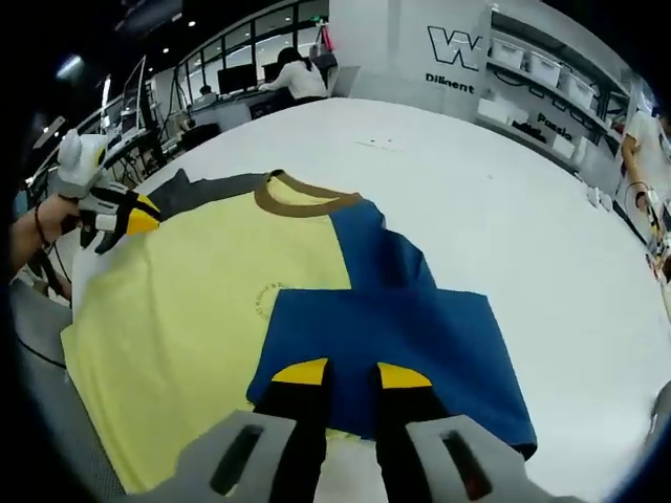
d_depth(the spot at pixel <499, 117>, the spot at pixel <441, 194>):
94.8 centimetres
viewer distance to the spot at pixel <219, 217>:
22.3 centimetres
viewer distance to the spot at pixel <462, 103>:
167.8 centimetres
the spot at pixel <425, 290> camera depth:
13.3 centimetres
camera-nearest of the spot at pixel <223, 221> and the spot at pixel <462, 353>:
The spot at pixel <462, 353>
the spot at pixel <462, 353> / the spot at pixel <425, 290> distance:
4.7 centimetres
